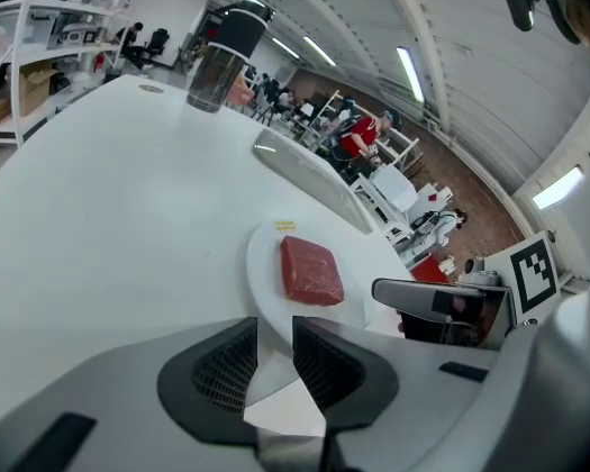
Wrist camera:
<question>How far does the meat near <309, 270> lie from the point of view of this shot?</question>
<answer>About 15.8 cm from the camera.</answer>
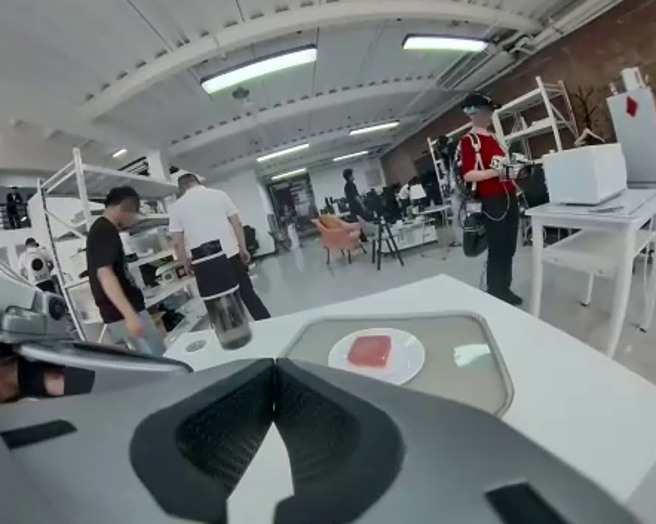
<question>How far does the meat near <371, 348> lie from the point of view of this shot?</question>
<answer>About 36.0 cm from the camera.</answer>
